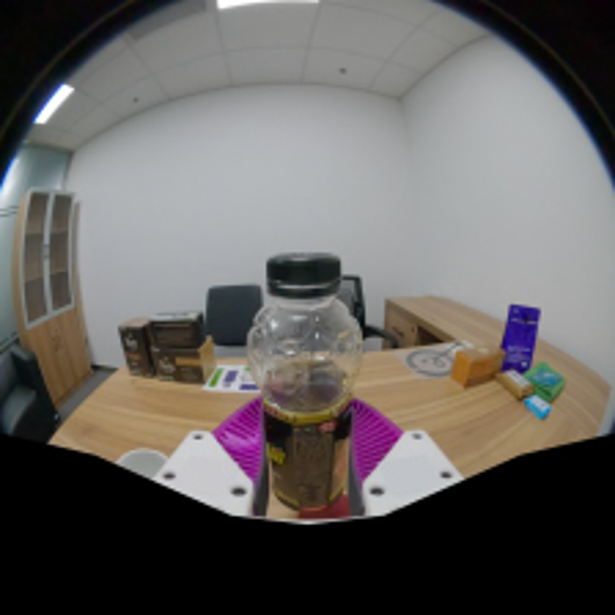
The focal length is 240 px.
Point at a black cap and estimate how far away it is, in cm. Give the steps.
Location: (292, 273)
Endpoints: (303, 253), (303, 297)
Size in pixels = 297 − 253 = 44 px
True size ≈ 1.7 cm
Distance = focal length × true size / size in pixels = 240 × 1.7 / 44 = 9.3 cm
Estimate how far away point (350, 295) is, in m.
1.403
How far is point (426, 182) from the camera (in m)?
1.484
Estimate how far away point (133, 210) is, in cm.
142.9
